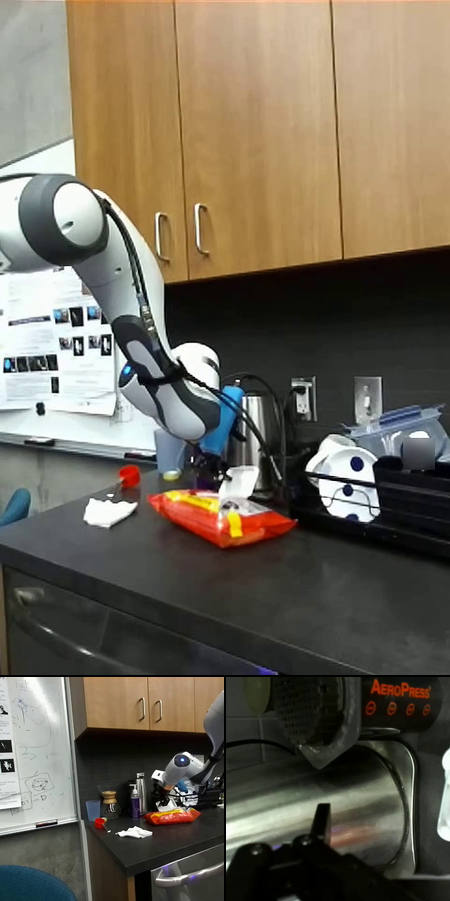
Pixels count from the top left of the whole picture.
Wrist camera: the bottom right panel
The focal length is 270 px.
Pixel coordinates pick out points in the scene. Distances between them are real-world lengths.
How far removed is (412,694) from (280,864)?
0.174m

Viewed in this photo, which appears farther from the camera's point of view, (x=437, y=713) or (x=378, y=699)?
(x=437, y=713)

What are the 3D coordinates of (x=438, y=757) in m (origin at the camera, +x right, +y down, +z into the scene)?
(0.099, -0.031, 0.259)

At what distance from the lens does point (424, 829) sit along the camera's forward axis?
287 mm

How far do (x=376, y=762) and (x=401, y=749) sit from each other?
2.9cm

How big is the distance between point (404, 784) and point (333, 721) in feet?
0.430

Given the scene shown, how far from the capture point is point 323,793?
24.2 cm

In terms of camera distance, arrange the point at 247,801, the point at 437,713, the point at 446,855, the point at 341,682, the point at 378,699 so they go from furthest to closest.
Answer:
the point at 446,855, the point at 437,713, the point at 247,801, the point at 378,699, the point at 341,682

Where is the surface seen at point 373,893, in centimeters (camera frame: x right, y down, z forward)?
(1.0, 3.1, 7.8)

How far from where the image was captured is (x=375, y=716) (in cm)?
20.1

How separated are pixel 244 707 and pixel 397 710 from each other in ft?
0.702

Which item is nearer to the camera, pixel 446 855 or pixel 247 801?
pixel 247 801

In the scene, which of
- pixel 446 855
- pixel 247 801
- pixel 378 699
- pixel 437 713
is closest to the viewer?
pixel 378 699

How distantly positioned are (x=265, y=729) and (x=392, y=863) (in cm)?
23.3

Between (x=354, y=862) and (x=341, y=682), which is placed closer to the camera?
(x=354, y=862)

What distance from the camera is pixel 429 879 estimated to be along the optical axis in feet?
0.306

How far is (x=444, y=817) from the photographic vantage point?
0.159 m

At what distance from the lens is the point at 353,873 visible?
0.087 m

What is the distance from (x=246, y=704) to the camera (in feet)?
1.129

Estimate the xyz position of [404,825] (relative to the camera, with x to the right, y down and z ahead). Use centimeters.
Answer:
(7.0, 3.9, 28.0)

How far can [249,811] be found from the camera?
0.218m

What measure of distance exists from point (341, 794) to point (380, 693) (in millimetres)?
97

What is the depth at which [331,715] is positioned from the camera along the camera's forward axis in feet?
0.572
